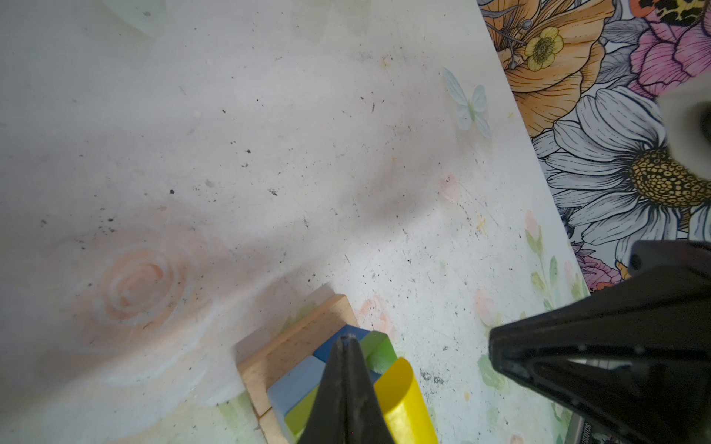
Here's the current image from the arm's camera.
What depth would a depth sensor at the camera report for the point at (x=301, y=298)?
17.1 centimetres
What depth would a depth sensor at the camera report for the point at (x=405, y=26)?
30.3 centimetres
What depth would a depth sensor at the camera report for the point at (x=471, y=107)?
35.3 centimetres
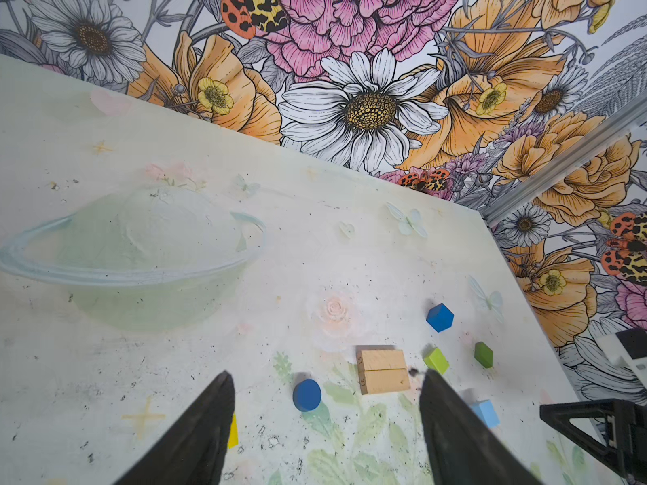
What depth would a depth sensor at the camera report for the point at (x=552, y=384)?
55.4 centimetres
What depth would a depth sensor at the camera report for the point at (x=250, y=51)?
42.4 centimetres
What depth would a depth sensor at the camera report for the point at (x=220, y=251)?
37.5 centimetres
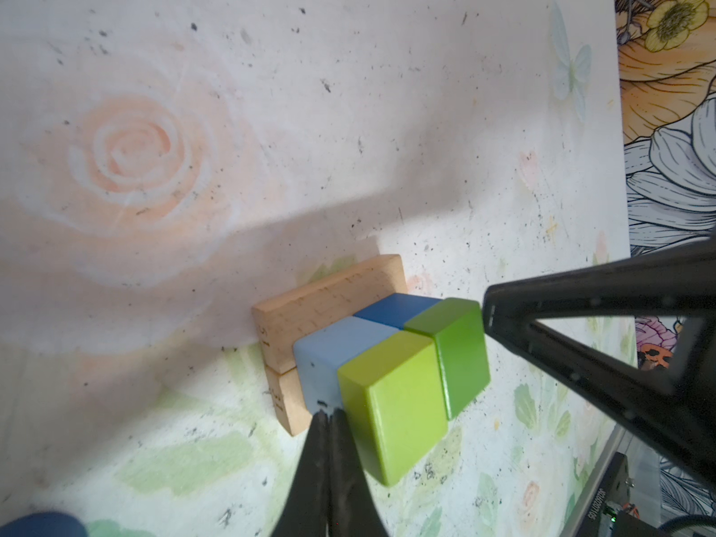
What depth would a depth sensor at the camera report for the point at (x=393, y=427)?
8.8 centimetres
What depth would a depth sensor at the camera report for the point at (x=487, y=457)?
23.9 centimetres
What depth would a depth sensor at the camera report for the point at (x=117, y=275)?
9.2 centimetres
